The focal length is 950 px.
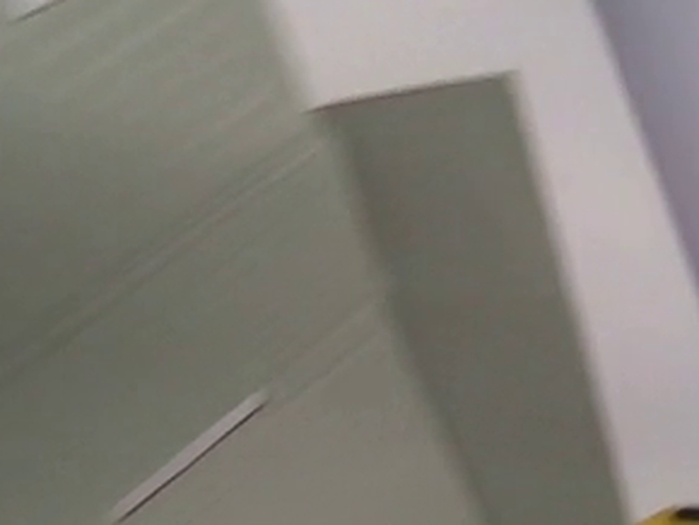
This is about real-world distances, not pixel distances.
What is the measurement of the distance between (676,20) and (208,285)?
644 millimetres

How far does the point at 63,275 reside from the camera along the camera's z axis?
151mm

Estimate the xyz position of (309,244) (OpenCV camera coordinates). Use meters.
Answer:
(-0.007, -0.003, 0.175)

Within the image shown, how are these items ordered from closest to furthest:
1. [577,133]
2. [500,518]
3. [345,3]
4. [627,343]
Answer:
[500,518]
[345,3]
[627,343]
[577,133]

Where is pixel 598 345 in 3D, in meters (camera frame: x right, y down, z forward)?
(0.143, 0.048, 0.532)

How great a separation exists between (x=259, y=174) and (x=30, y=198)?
0.037 meters

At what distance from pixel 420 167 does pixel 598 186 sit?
0.475m

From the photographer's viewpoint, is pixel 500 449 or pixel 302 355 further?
pixel 500 449

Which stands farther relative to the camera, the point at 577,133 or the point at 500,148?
the point at 577,133

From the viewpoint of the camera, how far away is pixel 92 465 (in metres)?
0.161

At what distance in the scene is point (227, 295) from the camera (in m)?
0.167

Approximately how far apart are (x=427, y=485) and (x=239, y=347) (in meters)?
0.068

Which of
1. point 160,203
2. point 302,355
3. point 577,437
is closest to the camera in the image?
point 160,203

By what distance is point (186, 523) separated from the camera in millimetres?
176

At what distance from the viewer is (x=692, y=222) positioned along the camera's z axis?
714mm

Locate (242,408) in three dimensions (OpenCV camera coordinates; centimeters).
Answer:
(-2.0, 2.7, 17.7)

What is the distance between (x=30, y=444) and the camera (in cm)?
15.5

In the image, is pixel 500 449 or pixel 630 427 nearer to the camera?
pixel 500 449

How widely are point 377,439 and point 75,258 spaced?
80 millimetres

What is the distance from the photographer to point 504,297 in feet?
0.601

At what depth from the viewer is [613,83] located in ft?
2.318

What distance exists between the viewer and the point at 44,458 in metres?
0.157

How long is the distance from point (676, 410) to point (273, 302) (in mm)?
461
